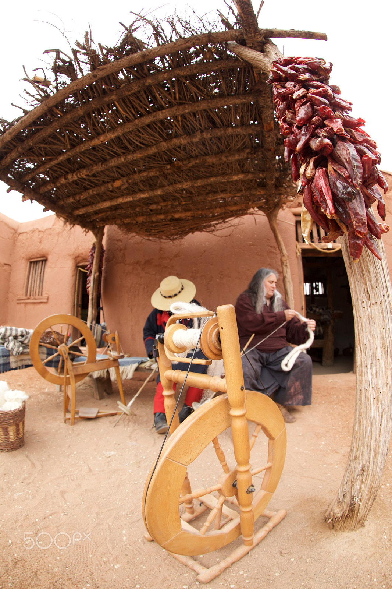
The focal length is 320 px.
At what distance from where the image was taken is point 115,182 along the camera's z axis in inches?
138

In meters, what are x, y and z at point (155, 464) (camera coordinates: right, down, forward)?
(-0.15, 0.64, 1.19)

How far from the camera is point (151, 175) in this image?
132 inches

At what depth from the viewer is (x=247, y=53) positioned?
192cm

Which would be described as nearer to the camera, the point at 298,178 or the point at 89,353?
the point at 298,178

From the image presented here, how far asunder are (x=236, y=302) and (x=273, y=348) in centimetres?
75

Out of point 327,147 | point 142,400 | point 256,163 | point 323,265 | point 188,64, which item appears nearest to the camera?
point 327,147

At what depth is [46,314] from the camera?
6285 millimetres

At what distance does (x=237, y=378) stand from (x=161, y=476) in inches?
17.9

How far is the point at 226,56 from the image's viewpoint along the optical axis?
2125mm

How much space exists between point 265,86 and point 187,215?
2.04 metres

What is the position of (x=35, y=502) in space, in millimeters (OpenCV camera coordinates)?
(-1006, 1306, 2006)

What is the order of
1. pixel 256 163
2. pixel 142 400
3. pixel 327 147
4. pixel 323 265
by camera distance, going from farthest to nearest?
pixel 323 265, pixel 142 400, pixel 256 163, pixel 327 147

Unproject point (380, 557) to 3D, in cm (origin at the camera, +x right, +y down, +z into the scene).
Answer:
(79, 113, 137)

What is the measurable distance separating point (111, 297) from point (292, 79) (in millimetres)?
4279

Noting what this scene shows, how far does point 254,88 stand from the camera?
228 centimetres

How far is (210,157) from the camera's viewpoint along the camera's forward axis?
10.1 ft

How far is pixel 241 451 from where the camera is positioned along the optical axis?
52.8 inches

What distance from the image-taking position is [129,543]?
1.64 metres

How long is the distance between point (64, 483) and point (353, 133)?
106 inches

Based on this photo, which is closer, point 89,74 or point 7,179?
point 89,74

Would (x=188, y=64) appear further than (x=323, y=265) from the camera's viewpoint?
No

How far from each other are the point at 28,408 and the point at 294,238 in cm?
403
